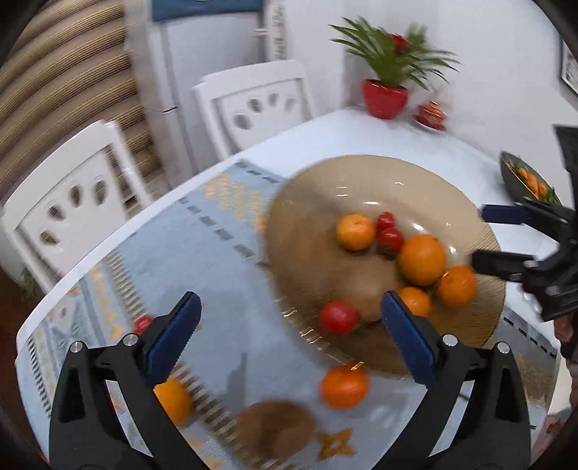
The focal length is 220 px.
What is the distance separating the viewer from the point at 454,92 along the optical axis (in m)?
0.47

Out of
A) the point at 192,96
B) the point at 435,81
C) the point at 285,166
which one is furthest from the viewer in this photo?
the point at 192,96

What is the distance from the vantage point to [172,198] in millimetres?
351

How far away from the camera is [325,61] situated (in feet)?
1.83

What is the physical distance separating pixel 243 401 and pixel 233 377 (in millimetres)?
26

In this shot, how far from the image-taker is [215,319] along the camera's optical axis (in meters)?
0.22

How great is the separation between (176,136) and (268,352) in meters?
0.95

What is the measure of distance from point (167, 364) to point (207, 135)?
105.2 cm

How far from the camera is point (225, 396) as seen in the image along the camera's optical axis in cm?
16.3

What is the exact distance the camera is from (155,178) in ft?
4.62

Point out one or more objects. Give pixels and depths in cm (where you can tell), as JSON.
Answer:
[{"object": "patterned tablecloth", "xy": [217, 253], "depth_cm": 27.4}, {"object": "small red tomato", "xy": [143, 323]}, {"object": "orange", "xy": [172, 400], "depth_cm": 13.5}, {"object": "mandarin", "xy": [344, 385], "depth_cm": 14.1}]

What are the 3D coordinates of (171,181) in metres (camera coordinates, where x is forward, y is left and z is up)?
(1.315, 0.781, 0.337)

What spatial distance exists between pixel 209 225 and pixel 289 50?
0.71 meters

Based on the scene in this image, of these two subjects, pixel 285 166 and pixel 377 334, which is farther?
pixel 285 166

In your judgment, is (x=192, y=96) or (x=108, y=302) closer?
(x=108, y=302)

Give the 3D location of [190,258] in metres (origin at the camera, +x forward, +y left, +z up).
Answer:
(0.269, 0.128, -0.034)

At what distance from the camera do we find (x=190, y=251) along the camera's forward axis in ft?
0.91

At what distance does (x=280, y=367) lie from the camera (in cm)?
18.4
